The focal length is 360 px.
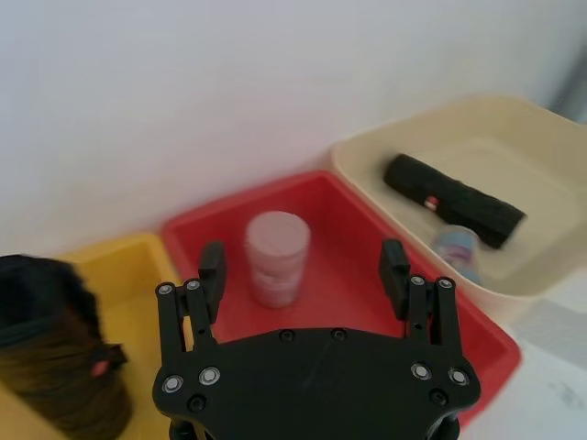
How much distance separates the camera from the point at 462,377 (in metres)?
0.10

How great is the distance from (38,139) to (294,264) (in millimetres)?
198

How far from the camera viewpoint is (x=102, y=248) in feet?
0.93

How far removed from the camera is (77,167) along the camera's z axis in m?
0.24

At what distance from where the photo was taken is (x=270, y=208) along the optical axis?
0.37 meters

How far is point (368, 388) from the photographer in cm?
9.7

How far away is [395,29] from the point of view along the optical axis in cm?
37.1

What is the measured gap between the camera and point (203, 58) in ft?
0.84

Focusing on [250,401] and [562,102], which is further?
[562,102]

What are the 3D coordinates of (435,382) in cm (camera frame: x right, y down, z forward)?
(3.9, 4.5, 9.9)

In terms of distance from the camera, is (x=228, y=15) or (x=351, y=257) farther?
(x=351, y=257)

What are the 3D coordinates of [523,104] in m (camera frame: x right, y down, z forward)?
(0.353, -0.178, 0.547)

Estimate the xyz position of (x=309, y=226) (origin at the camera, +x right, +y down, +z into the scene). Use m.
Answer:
(0.020, 0.006, 0.427)

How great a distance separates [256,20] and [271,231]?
16.1cm

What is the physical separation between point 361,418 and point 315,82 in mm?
310

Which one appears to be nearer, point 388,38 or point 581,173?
point 388,38

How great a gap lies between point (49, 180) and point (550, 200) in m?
0.60

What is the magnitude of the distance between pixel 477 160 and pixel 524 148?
72mm

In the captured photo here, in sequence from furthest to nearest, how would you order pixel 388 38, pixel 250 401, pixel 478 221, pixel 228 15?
pixel 478 221
pixel 388 38
pixel 228 15
pixel 250 401

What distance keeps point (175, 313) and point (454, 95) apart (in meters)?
0.53

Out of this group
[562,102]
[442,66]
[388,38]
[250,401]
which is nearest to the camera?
[250,401]

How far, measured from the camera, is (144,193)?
286 mm

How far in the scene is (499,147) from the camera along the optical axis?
0.59m
